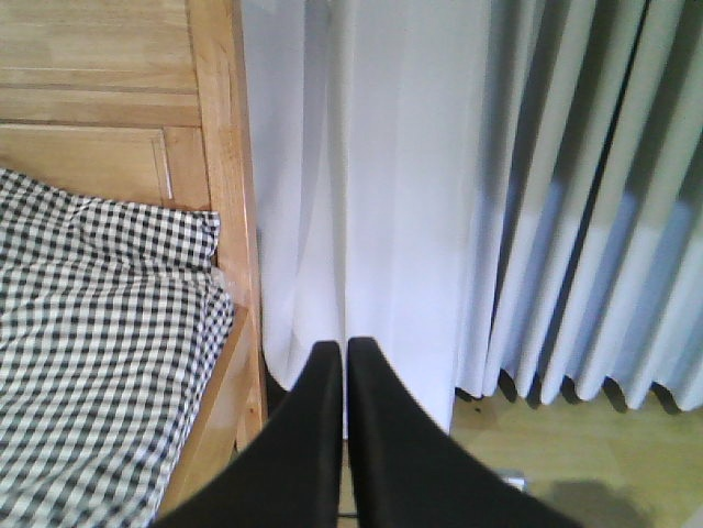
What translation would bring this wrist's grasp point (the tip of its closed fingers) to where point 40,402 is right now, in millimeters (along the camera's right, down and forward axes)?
(-351, 160, 522)

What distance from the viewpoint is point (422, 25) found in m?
0.89

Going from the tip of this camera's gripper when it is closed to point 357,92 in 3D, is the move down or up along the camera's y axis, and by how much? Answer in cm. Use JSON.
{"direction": "up", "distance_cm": 25.7}

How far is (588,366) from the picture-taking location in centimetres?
126.4

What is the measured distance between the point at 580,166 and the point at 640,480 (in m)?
0.70

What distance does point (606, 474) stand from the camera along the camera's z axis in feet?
3.93

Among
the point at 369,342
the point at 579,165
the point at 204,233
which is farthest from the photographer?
the point at 579,165

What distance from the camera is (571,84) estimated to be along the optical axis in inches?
36.30

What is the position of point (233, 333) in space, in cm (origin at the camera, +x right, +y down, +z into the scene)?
(-17.2, 15.2, 88.2)

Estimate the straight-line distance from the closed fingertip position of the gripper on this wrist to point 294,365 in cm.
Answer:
106.4

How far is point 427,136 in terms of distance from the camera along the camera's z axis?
33.92 inches

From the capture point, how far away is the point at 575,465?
47.78 inches

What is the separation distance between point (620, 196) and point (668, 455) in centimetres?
63.4

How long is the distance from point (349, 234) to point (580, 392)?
2.468 ft

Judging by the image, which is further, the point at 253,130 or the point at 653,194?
the point at 653,194

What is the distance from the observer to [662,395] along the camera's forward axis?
1396mm

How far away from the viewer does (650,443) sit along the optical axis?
50.02 inches

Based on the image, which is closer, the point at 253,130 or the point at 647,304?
the point at 253,130

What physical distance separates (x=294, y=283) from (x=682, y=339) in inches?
36.42

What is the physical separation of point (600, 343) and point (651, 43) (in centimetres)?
64.9

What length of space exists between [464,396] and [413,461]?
136.6 cm

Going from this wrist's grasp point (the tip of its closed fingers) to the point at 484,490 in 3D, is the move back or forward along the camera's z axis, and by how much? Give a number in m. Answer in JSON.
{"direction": "back", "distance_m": 0.054}

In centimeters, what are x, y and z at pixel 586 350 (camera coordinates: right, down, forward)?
(56.7, 25.3, 126.0)

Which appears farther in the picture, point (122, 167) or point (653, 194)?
point (653, 194)

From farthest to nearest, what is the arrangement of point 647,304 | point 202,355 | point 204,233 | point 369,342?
point 647,304 → point 204,233 → point 202,355 → point 369,342

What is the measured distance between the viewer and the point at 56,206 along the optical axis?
35.01 inches

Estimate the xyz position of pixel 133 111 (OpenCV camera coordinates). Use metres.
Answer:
(-0.327, -0.204, 0.869)
